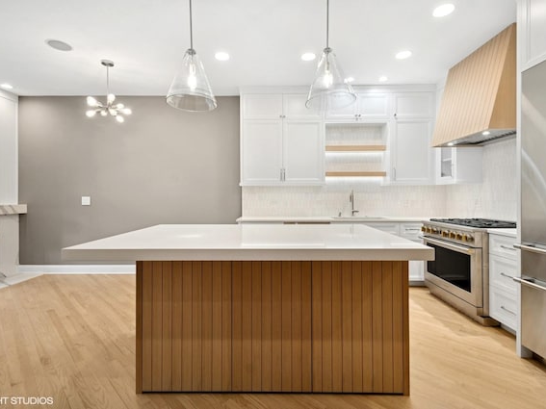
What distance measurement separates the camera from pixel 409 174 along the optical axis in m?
4.33

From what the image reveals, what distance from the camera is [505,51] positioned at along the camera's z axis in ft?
9.39

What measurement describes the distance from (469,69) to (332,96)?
2210 mm

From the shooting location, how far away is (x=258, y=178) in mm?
4457

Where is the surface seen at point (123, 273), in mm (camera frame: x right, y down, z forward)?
(-2367, 1101, 4981)

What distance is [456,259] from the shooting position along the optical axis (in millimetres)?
3166

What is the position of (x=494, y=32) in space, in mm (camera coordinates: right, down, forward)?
(2183, -1698, 2976)

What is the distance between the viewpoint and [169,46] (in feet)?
11.1

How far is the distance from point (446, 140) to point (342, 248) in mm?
2866

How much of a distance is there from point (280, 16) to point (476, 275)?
3.04 metres

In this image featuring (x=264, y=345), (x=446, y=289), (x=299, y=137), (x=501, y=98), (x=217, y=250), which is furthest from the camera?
(x=299, y=137)

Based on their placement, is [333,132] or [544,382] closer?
[544,382]

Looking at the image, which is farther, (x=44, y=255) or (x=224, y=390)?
(x=44, y=255)

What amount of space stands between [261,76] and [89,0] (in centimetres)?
205

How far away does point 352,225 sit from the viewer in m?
2.63

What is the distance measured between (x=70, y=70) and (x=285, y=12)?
301cm

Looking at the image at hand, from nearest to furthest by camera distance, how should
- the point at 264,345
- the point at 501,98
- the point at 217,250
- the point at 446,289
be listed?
the point at 217,250 < the point at 264,345 < the point at 501,98 < the point at 446,289

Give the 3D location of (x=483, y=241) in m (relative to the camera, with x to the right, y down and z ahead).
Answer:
(1.99, 0.35, 2.85)

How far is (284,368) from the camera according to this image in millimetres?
1877

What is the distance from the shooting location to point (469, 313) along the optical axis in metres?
3.01

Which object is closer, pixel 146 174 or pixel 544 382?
pixel 544 382

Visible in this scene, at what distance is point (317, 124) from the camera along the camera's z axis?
4408 millimetres

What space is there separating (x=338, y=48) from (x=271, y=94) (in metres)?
1.31
